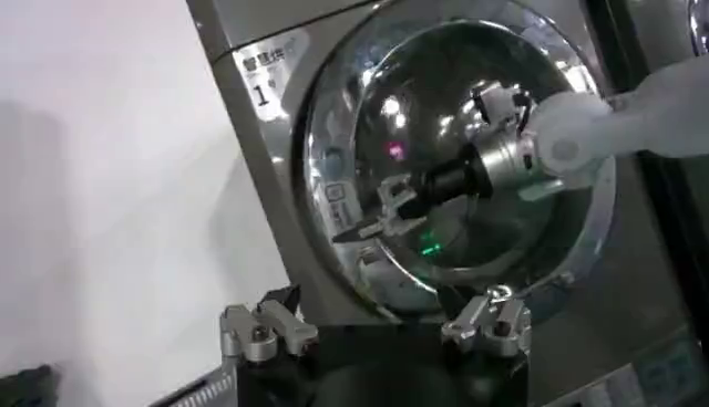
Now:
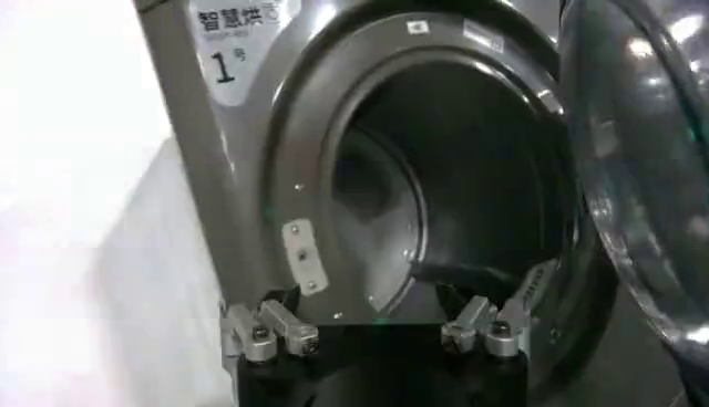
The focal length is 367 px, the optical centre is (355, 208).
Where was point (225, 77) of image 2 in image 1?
[263, 102]
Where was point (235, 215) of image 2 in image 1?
[277, 192]
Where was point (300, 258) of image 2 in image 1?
[320, 218]
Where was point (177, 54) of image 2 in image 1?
[234, 90]
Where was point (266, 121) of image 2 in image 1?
[292, 127]
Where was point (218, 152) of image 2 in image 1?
[264, 152]
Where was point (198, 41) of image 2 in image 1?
[244, 80]
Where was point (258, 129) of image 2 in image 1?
[287, 134]
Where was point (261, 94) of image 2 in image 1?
[288, 109]
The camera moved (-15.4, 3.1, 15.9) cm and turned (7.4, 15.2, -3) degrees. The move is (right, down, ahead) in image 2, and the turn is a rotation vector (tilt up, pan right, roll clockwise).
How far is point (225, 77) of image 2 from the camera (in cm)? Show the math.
Match in image 1: (263, 102)
Lens distortion: small
Corrected for the turn = (263, 102) rotated by (-7.4, -15.2, 3) degrees = (159, 136)
Parallax in x = 159 - 225 = -66 px
Pixels from centre = 159 - 355 = -196 px
Depth = (focal length * move right - pixels from centre * move ahead) / parallax = (367 * (-15.4) - (-196) * 15.9) / (-66) = (-5651.8 - (-3116.4)) / (-66) = -2535.4 / (-66) = 38.4 cm
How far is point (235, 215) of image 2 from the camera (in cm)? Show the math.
Match in image 1: (277, 192)
Lens distortion: small
Corrected for the turn = (277, 192) rotated by (-7.4, -15.2, 3) degrees = (166, 233)
Parallax in x = 166 - 235 = -69 px
Pixels from centre = 166 - 355 = -189 px
Depth = (focal length * move right - pixels from centre * move ahead) / parallax = (367 * (-15.4) - (-189) * 15.9) / (-69) = (-5651.8 - (-3005.1)) / (-69) = -2646.7 / (-69) = 38.4 cm
